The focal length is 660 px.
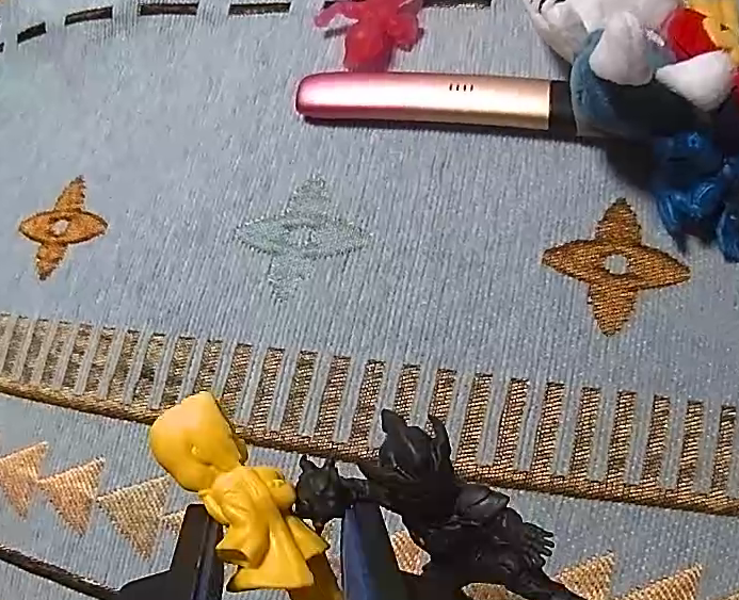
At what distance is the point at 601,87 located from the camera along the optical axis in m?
0.165

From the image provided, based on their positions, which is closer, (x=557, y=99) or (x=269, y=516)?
(x=269, y=516)

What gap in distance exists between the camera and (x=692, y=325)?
178mm

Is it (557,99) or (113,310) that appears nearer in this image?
(557,99)

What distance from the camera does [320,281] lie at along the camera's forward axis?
0.207 metres

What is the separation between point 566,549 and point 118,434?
5.70 inches

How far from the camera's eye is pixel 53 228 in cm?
23.9

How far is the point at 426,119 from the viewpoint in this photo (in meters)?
0.215

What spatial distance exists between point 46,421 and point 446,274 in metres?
0.147

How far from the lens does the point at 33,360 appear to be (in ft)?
0.723

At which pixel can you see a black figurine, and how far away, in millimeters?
(463, 518), 118 millimeters

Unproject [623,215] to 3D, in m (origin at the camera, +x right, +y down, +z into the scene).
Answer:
(0.080, -0.027, 0.194)

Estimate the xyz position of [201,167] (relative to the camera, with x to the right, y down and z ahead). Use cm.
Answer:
(-6.1, -4.9, 23.2)

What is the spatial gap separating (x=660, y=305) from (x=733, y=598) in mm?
87

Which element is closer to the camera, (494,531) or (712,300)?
(494,531)

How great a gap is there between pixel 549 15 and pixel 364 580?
167 millimetres

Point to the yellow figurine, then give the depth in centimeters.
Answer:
[255, 523], 10.8 centimeters

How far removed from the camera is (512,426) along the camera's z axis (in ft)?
0.589

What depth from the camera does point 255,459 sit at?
19.1 centimetres
